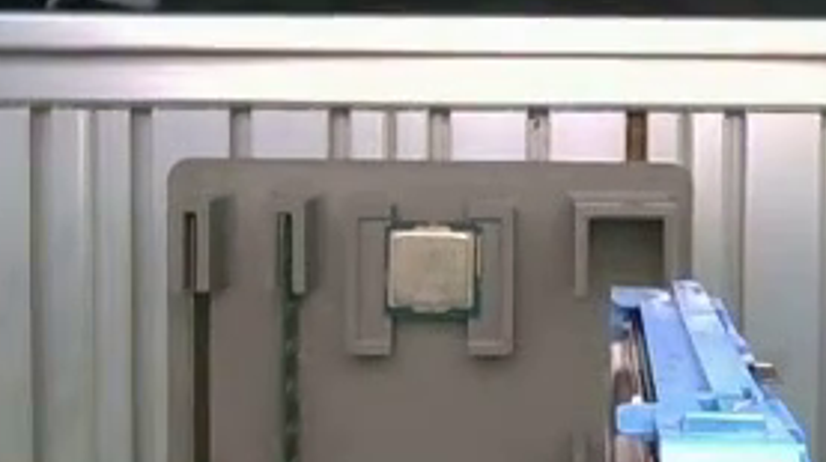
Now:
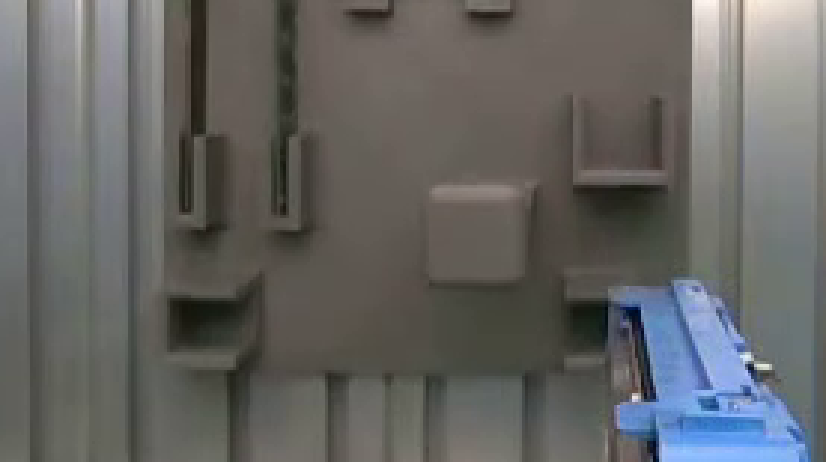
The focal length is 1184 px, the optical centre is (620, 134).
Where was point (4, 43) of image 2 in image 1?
[9, 376]
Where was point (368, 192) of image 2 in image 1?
out of view
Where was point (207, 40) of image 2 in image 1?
[210, 377]
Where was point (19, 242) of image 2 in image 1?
out of view
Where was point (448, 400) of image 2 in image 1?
out of view
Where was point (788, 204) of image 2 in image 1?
out of view
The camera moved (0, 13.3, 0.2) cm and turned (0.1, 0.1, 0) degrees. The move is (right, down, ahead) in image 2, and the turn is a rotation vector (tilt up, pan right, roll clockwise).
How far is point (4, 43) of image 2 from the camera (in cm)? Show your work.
Same point in image 1: (9, 376)
Lens distortion: small
Without the rotation = (9, 376) rotated by (-0.1, -0.1, 0) degrees = (6, 378)
Shift in y = 378 - 43 = 335 px
Pixels from centre = 378 - 134 = 244 px
Depth = (focal length × move down - pixels from centre × move ahead) / shift = (1184 × 13.3 - 244 × 0.2) / 335 = (15747.2 - 48.8) / 335 = 15698.4 / 335 = 46.9 cm
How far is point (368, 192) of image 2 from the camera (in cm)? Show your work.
Same point in image 1: out of view, so can't triangulate
Estimated depth ≈ 46.5 cm
